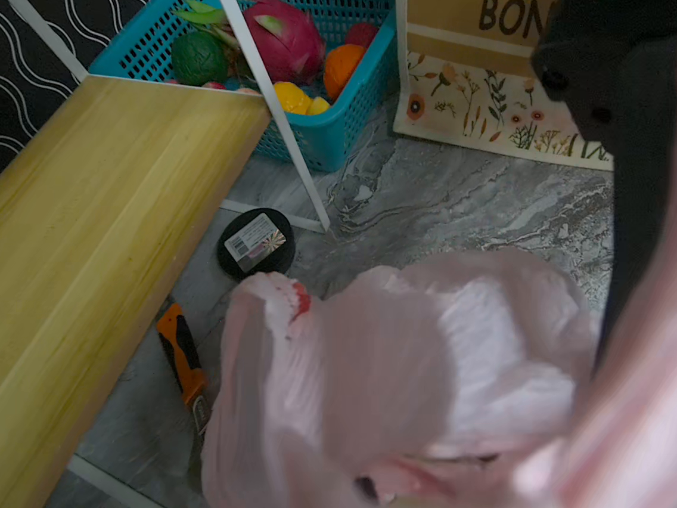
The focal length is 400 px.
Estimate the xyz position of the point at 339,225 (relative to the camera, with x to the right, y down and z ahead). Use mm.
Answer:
(2, -28, 434)

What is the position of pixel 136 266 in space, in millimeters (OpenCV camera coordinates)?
(-122, 8, 247)

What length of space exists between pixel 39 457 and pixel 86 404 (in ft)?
0.10

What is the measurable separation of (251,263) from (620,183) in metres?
0.36

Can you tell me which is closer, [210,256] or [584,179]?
[584,179]

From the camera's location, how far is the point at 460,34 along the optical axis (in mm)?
371

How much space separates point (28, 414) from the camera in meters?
0.21

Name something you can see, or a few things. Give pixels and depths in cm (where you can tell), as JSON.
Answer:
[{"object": "pink plastic bag", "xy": [407, 371]}, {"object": "wooden shelf", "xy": [36, 284], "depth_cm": 25.9}]

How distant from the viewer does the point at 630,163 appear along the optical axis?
83 mm

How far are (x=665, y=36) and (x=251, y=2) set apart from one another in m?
0.54

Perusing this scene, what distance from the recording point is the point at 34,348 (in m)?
0.23

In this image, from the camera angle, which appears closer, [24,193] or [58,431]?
[58,431]

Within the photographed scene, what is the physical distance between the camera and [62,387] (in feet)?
0.71

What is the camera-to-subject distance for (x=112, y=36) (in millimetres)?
527

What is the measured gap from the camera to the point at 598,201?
1.245 feet

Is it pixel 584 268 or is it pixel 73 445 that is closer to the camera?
pixel 73 445

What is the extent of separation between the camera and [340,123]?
0.40 m

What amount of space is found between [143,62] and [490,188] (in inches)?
18.39
